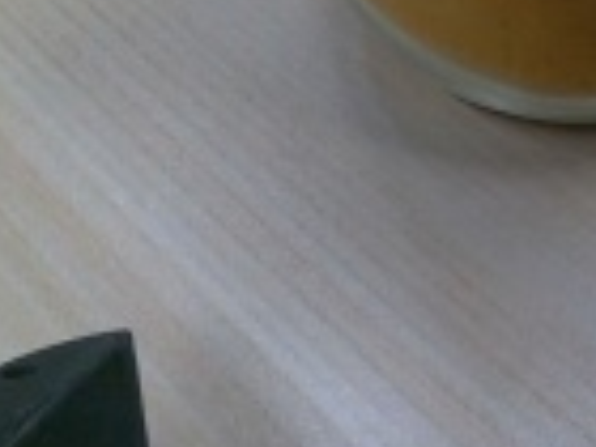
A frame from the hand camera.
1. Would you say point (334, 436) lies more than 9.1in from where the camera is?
No
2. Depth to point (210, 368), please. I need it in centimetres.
12.7cm.
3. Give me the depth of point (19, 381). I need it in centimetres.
That's 8.2cm.
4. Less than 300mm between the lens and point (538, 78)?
Yes
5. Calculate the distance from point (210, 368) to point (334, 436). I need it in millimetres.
Roughly 19mm.
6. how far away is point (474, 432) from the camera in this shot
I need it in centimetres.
11.5cm, roughly.
